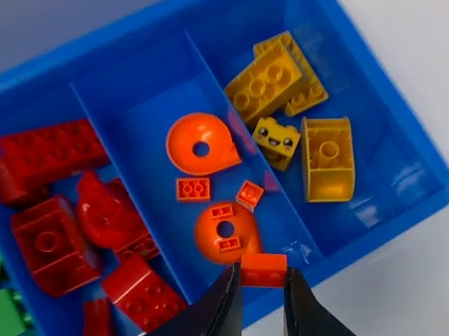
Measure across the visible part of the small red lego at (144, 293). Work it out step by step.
True span ≈ 3.1 cm
Endpoints: (125, 313), (160, 278)
Span in the image = √((160 − 125)² + (313 − 278)²) = 49 px
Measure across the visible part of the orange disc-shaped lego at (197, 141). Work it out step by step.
True span ≈ 4.7 cm
Endpoints: (188, 115), (210, 174)
Span in the image = √((210 − 188)² + (174 − 115)²) = 63 px
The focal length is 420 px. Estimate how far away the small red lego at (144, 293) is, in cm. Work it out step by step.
Distance from the camera = focal length × true span ÷ span in the image = 420 × 3.1 ÷ 49 = 26.6 cm
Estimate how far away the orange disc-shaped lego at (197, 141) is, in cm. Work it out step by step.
Distance from the camera = focal length × true span ÷ span in the image = 420 × 4.7 ÷ 63 = 31.3 cm
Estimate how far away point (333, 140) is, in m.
0.30
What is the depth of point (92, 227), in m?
0.28
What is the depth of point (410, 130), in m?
0.25
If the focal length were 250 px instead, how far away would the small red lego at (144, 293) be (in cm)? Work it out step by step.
Distance from the camera = focal length × true span ÷ span in the image = 250 × 3.1 ÷ 49 = 15.8 cm
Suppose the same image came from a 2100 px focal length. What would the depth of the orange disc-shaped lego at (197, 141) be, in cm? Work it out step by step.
Distance from the camera = focal length × true span ÷ span in the image = 2100 × 4.7 ÷ 63 = 156.7 cm
